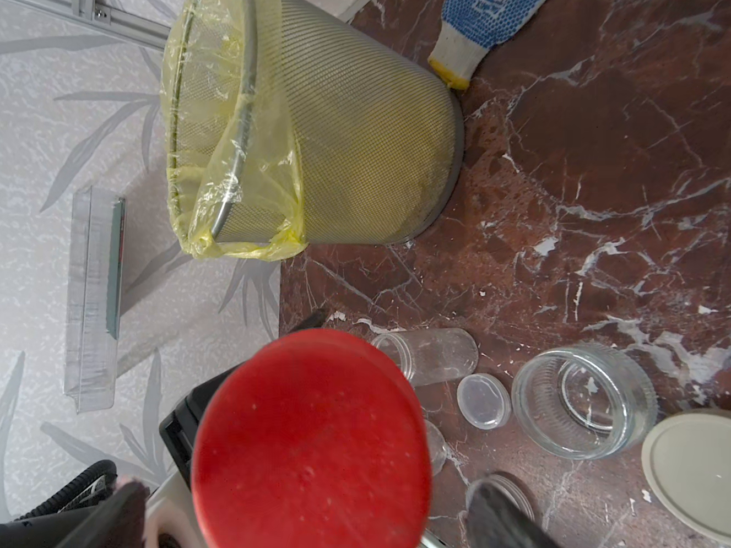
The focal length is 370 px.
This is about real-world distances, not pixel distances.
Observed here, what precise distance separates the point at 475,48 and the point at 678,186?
239 millimetres

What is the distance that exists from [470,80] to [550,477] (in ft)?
1.320

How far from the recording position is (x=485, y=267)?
440 millimetres

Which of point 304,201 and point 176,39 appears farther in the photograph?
point 176,39

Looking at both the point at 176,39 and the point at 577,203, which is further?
the point at 176,39

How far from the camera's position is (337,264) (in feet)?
2.118

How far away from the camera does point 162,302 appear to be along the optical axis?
0.719 meters

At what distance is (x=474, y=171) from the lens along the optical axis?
0.455 m

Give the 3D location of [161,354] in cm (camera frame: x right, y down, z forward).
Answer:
(-43.3, 15.9, 72.2)

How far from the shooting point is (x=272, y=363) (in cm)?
9.2

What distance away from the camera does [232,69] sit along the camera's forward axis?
1.495 feet

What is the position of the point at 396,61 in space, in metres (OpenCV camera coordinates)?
(0.028, -0.204, 0.401)

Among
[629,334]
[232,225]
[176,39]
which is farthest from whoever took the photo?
[176,39]

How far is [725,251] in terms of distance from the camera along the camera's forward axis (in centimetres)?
30.8

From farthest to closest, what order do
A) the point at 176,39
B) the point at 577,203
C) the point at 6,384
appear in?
1. the point at 6,384
2. the point at 176,39
3. the point at 577,203

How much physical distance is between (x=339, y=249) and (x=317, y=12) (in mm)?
356

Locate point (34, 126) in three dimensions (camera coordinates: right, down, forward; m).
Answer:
(-0.578, -0.243, 0.569)

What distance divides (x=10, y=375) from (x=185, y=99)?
21.77 inches

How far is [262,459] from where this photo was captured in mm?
87

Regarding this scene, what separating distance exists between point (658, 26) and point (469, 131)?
0.545ft

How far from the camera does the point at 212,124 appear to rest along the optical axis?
1.540ft

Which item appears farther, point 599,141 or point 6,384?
point 6,384

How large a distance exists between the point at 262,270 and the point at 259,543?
2.679 feet
